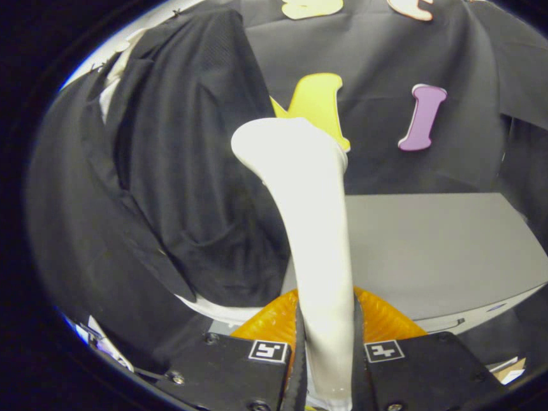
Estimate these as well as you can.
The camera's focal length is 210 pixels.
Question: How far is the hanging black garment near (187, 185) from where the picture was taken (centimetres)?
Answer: 27 centimetres.

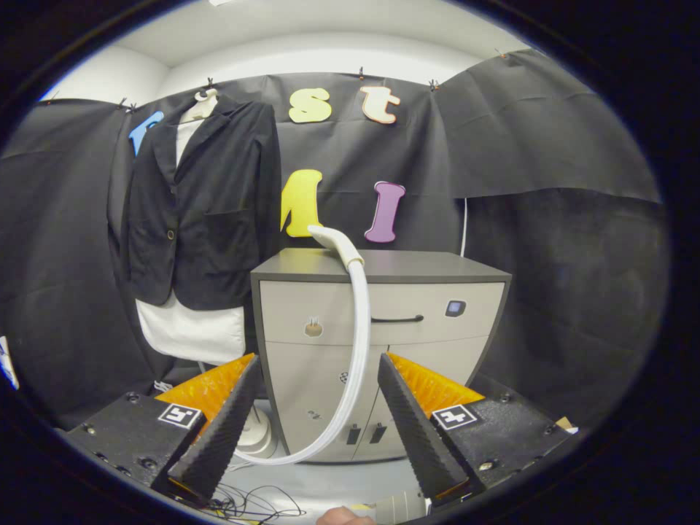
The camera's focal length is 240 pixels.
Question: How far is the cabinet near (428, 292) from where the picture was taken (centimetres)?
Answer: 43 centimetres.

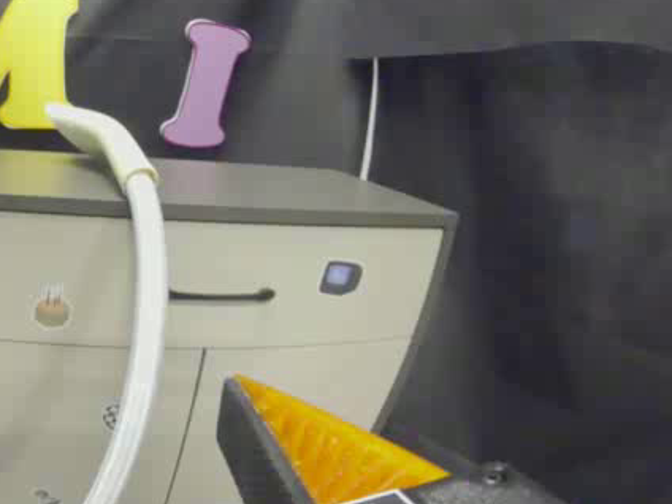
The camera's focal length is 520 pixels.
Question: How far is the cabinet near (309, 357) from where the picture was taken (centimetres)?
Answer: 55 centimetres.

